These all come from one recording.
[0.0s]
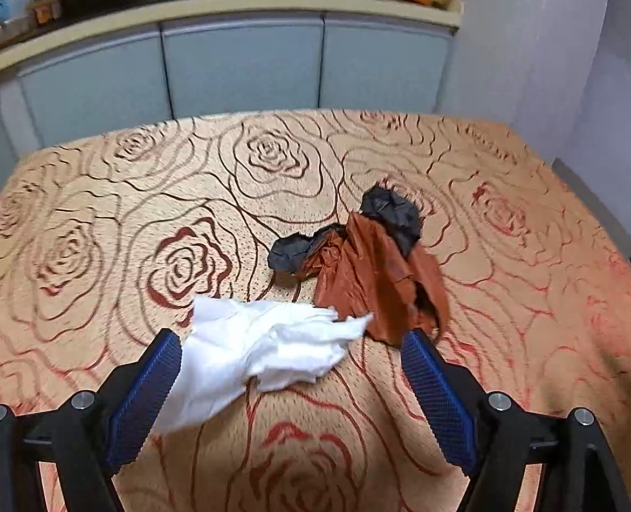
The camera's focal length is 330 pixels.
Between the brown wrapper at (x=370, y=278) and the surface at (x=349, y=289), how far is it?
The distance is about 1.2 centimeters.

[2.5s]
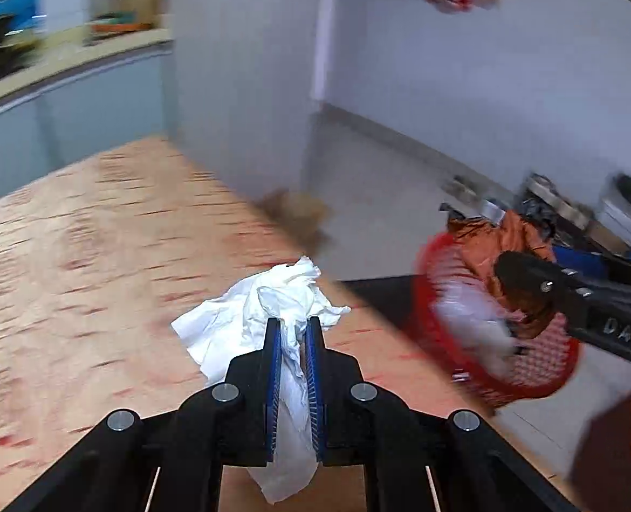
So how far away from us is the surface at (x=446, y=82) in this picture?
Close to 156.8 centimeters.

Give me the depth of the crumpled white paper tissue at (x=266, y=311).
About 12.8 centimeters from the camera.

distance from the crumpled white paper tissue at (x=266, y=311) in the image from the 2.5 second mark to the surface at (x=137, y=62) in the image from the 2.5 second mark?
Straight line: 88.4 centimeters.

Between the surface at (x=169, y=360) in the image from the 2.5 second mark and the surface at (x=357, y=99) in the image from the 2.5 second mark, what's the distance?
They're about 215.8 centimeters apart.

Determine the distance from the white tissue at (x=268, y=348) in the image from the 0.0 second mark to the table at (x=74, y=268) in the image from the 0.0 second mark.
I'd say 15.8 centimeters.

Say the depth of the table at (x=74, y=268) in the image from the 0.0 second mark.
18.3 centimeters from the camera.

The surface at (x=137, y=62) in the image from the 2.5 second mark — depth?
It's 67.6 centimeters away.

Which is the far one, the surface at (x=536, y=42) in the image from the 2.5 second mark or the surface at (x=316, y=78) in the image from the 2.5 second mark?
I think the surface at (x=316, y=78) in the image from the 2.5 second mark.

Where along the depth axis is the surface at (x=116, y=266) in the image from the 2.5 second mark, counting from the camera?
Maybe 24.6 centimeters.

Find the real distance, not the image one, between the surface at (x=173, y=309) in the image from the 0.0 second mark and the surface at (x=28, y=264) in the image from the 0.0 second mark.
13.4 centimeters

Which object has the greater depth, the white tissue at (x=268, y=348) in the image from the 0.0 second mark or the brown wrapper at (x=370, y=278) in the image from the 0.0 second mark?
That's the brown wrapper.

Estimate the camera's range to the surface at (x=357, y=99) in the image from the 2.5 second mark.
Estimated at 201.5 centimeters.

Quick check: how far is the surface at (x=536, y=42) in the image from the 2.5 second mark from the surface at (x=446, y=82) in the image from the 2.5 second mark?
Estimated: 59.8 centimeters.

